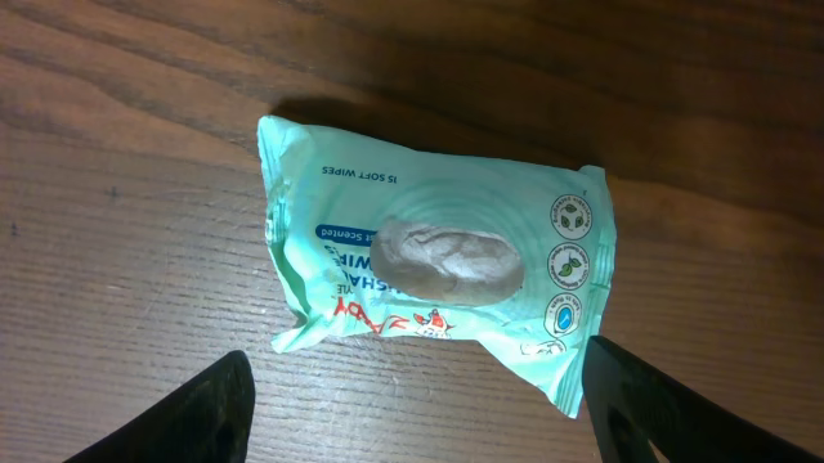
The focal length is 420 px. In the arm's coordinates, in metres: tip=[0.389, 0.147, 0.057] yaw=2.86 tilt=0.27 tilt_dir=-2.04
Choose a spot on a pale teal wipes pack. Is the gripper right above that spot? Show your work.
Pale teal wipes pack: pixel (348, 180)
Spot straight below the gripper: (403, 331)
Error right in the picture ~ -0.015 m
Error up in the picture ~ 0.044 m
Picture right, in the arm's axes = (cos(yaw), sin(yaw)) = (cos(2.86), sin(2.86)) = (-0.961, 0.278)
Picture up, in the arm's axes = (-sin(yaw), cos(yaw)) = (-0.278, -0.961)
Move = error right * picture right + error up * picture up = -0.015 * (-0.961, 0.278) + 0.044 * (-0.278, -0.961) = (0.002, -0.046) m
Goal = tip + move = (0.389, 0.147) + (0.002, -0.046) = (0.391, 0.101) m
Distance to move = sqrt(0.002**2 + (-0.046)**2) = 0.046 m
Lined up (within 0.02 m)? 0.046 >= 0.02, so no
